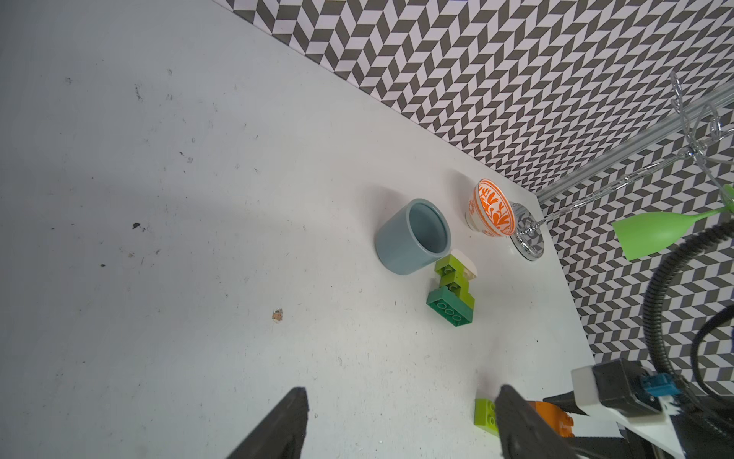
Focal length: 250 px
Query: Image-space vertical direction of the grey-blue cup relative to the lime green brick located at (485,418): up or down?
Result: up
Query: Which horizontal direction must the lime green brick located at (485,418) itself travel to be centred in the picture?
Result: left
